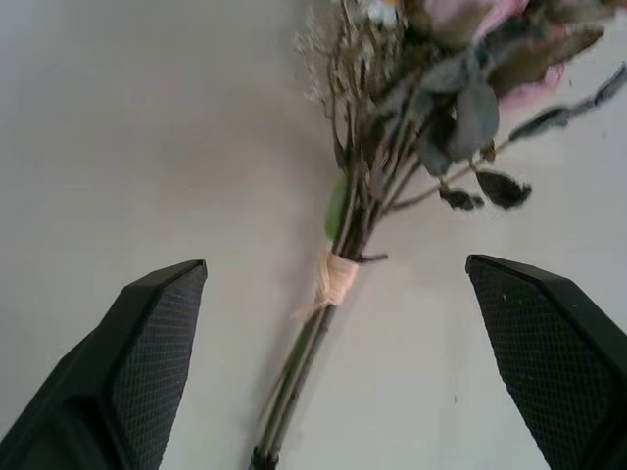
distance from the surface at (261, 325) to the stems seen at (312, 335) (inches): 1.4
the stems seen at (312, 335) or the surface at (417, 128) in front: surface at (417, 128)
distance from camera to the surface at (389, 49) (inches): 5.8
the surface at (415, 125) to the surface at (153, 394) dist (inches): 5.1
